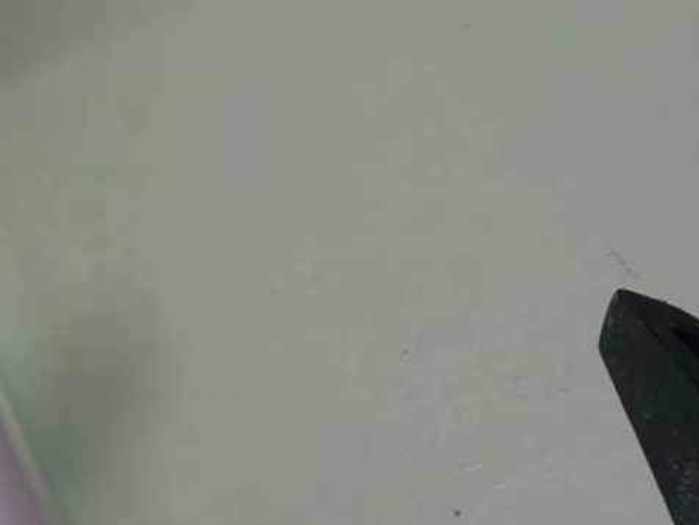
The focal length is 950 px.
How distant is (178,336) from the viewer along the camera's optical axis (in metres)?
0.222

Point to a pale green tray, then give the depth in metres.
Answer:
[483, 252], 0.252 metres

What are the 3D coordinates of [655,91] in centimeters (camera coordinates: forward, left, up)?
(28.0, -8.0, 4.5)

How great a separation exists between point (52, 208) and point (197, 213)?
1.39 inches

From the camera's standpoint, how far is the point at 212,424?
0.717 feet

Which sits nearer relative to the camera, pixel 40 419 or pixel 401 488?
pixel 40 419

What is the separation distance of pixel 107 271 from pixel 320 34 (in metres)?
0.085

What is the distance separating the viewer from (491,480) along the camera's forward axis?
236 mm

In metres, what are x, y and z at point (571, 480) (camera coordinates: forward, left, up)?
(0.242, -0.053, -0.054)

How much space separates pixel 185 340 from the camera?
0.222m

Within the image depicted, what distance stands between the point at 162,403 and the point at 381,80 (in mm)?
102

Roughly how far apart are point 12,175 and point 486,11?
0.134m

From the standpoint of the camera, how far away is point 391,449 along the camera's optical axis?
23.0 cm

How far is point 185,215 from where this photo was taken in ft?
0.755

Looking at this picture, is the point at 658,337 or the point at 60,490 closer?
the point at 658,337

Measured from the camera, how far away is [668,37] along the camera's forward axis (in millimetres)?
286

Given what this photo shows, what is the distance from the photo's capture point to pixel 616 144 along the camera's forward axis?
27.1 centimetres

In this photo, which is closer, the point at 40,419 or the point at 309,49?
the point at 40,419
